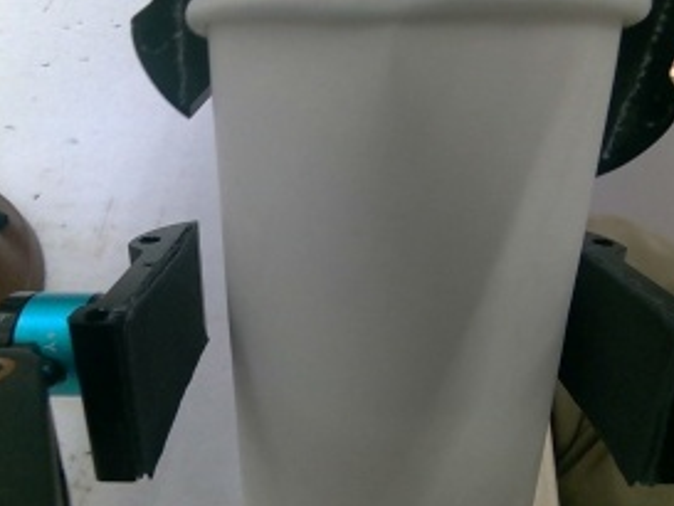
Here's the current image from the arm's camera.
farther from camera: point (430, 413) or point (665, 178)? Point (665, 178)
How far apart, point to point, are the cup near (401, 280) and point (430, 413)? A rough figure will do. 2 centimetres
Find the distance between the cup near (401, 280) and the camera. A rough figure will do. 6 centimetres
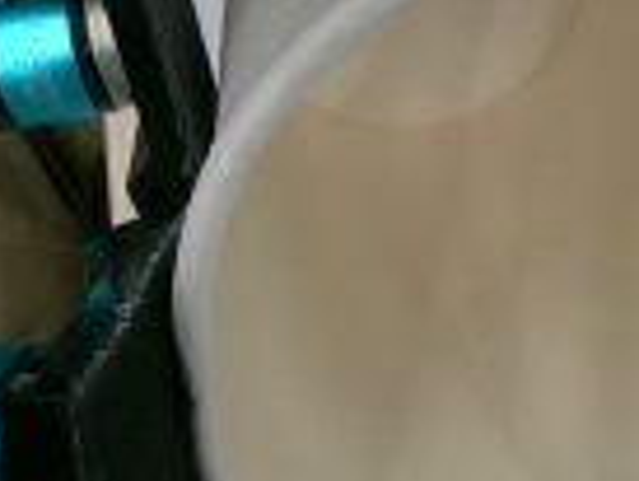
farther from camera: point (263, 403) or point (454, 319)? Point (454, 319)
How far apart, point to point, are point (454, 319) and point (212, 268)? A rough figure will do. 6 centimetres
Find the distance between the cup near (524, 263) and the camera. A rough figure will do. 14 centimetres
